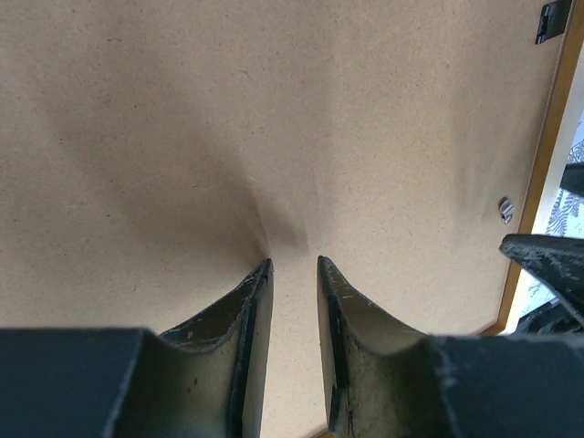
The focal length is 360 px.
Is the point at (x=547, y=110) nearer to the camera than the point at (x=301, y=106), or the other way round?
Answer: The point at (x=301, y=106).
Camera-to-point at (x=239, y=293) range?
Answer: 4.1 inches.
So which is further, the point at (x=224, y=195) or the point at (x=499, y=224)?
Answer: The point at (x=499, y=224).
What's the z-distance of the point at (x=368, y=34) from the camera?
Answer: 4.8 inches.
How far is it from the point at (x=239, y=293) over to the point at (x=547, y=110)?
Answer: 7.1 inches.
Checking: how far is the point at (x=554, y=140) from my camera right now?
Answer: 7.2 inches.
